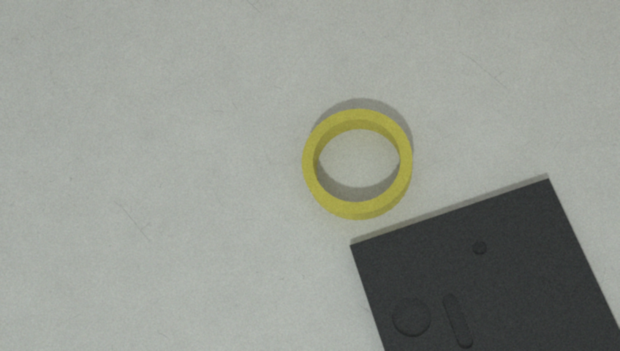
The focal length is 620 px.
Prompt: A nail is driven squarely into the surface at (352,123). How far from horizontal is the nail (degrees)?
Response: 0 deg

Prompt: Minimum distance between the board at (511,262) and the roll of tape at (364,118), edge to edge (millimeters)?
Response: 18mm

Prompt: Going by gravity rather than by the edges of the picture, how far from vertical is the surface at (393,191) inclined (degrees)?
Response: 89 deg

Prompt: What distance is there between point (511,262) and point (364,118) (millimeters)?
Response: 173mm

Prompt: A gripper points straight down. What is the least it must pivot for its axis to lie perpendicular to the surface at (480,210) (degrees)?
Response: 0 deg

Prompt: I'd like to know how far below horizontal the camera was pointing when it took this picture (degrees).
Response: 70 deg

